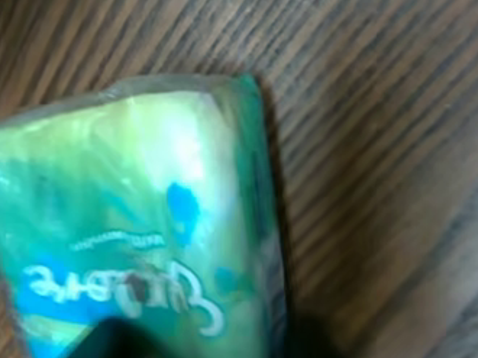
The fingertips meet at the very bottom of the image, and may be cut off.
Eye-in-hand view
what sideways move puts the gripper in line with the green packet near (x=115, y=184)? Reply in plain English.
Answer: I'd say 1.1 cm to the left.
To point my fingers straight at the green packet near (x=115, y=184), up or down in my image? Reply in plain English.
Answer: That's a move up.
